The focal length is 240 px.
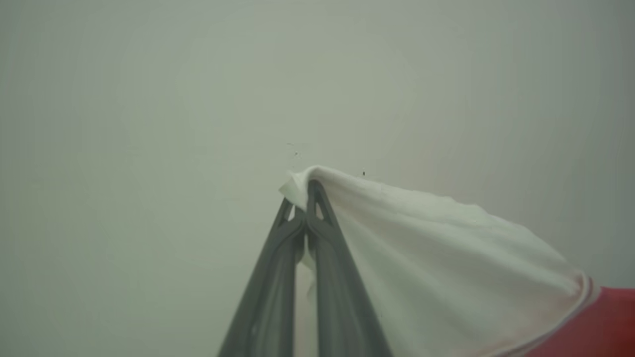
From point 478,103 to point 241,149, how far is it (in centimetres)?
33.1

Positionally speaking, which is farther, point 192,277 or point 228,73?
point 228,73

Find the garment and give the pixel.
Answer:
(436,258)

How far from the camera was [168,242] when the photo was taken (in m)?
0.279

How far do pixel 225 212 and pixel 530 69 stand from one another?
0.484 metres

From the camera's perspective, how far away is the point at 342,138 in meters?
0.316

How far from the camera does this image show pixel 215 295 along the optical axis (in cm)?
27.6

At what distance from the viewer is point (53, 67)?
313 millimetres

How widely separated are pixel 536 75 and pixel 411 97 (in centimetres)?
21.2

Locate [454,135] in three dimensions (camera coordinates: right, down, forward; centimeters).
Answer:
(18.6, -4.9, 33.0)

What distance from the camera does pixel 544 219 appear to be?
323 mm

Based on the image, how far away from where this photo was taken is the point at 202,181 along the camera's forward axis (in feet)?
0.961

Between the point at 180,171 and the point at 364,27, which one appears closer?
the point at 180,171

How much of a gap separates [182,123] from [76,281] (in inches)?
8.63

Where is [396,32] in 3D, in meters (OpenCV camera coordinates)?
(0.113, -0.199, 0.346)

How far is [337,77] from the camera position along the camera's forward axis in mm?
328

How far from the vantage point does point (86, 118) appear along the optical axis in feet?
0.977
